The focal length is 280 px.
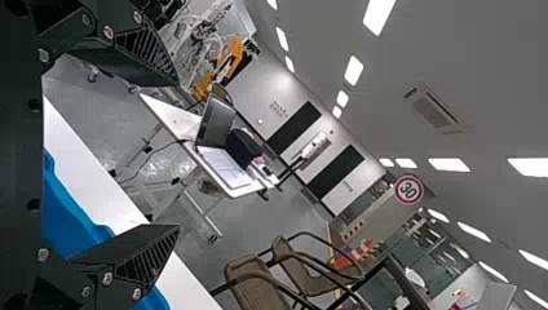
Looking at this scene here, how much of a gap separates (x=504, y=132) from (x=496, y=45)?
1.211 m

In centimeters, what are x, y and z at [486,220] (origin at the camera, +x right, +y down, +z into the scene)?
(411.8, 131.9, 550.0)

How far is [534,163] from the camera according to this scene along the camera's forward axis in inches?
115.75

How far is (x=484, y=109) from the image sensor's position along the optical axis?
3023 millimetres

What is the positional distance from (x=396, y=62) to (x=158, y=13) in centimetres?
299.1

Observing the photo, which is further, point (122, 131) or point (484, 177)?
point (484, 177)

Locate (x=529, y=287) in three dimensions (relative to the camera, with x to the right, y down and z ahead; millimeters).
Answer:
(5924, 3165, 6605)

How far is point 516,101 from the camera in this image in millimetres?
2580

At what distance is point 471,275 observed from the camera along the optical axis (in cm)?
858.6

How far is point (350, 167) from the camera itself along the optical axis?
29.423 feet

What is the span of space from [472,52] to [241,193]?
261.4 centimetres

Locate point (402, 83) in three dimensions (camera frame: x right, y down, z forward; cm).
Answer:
(179.4, -101.8, 403.8)

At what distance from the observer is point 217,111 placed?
1.285 m

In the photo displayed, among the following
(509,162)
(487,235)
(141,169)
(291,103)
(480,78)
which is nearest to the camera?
(141,169)

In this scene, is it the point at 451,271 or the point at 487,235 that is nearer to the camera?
the point at 487,235

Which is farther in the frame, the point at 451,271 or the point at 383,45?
the point at 451,271

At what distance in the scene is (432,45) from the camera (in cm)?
293.0

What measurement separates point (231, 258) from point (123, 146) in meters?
1.288

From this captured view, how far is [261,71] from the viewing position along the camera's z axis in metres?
8.186

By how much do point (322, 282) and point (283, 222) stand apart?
9.571ft

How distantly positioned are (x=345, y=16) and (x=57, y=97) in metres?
3.501

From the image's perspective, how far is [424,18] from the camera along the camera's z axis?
272.8cm

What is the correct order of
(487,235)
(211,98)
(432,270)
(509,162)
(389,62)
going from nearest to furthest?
(211,98) < (509,162) < (389,62) < (487,235) < (432,270)
